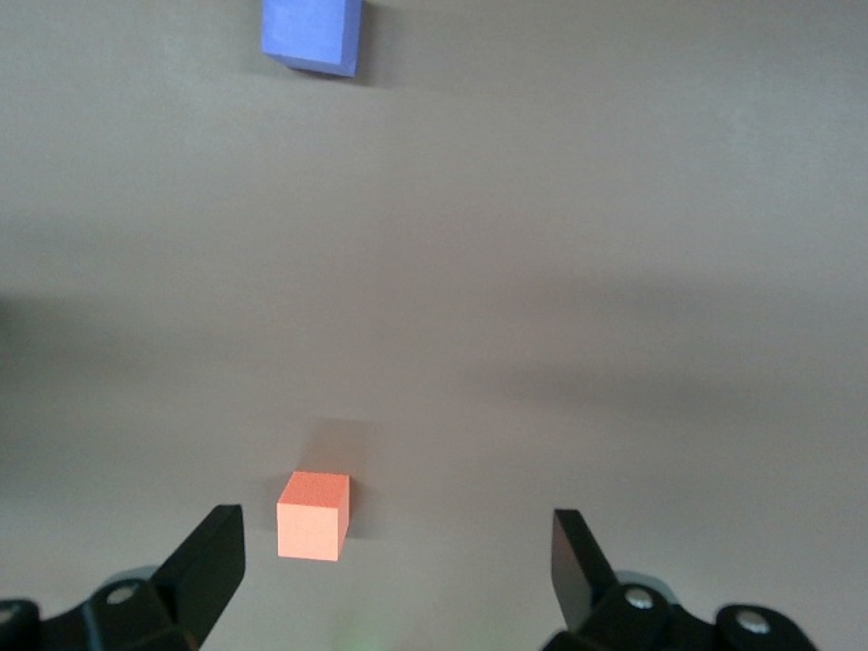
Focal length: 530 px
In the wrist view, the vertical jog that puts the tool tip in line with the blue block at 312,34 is 10 inches up.
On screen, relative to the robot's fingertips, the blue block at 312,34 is higher.
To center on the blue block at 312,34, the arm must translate left.
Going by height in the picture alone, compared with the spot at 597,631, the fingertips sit higher.
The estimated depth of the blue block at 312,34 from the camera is 15 inches.
